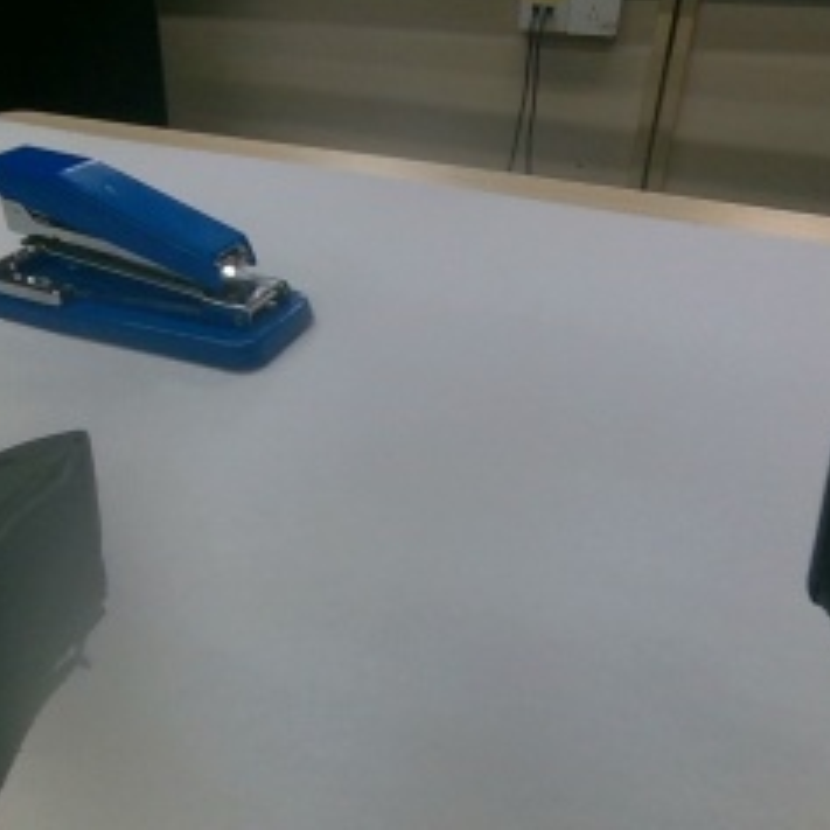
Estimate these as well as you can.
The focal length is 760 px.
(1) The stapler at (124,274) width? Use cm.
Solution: Something like 5.9cm.
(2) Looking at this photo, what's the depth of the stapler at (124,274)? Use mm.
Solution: Approximately 287mm.
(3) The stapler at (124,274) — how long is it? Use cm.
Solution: My estimate is 12.1cm.
